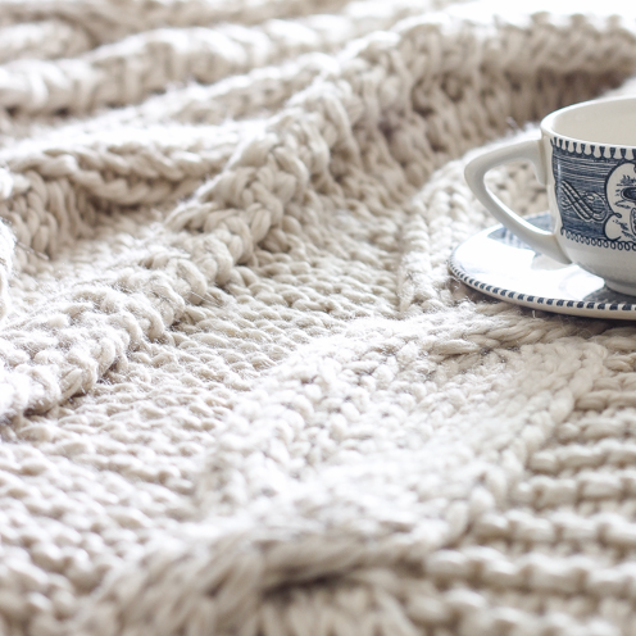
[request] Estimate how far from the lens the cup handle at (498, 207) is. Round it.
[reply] about 61 cm
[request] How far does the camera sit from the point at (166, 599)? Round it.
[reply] about 45 cm
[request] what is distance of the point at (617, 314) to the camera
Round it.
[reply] about 56 cm
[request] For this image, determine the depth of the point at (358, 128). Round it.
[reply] about 71 cm
